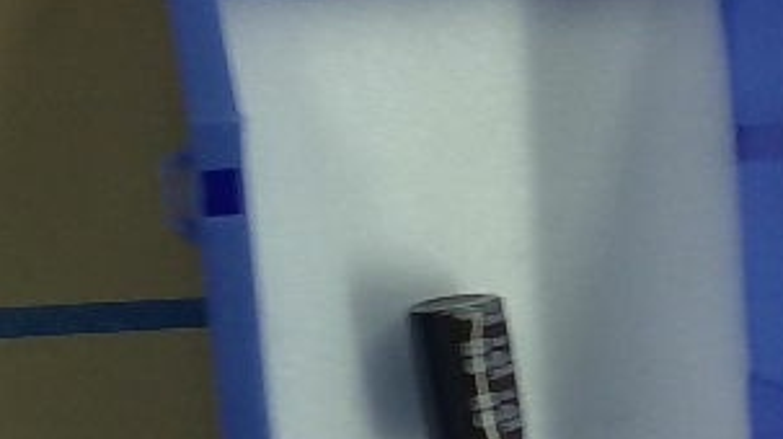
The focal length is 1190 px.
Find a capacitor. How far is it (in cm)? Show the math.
Position in the image: (458, 331)
Opposite edges: (422, 393), (514, 378)
Size in the image = √((514 − 422)² + (393 − 378)²) = 93 px
Real size ≈ 2.9 cm
Distance from the camera = focal length × real size / size in the image = 1190 × 2.9 / 93 = 37.1 cm
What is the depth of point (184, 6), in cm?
29.7
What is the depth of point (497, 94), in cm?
39.1
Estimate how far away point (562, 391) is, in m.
0.399
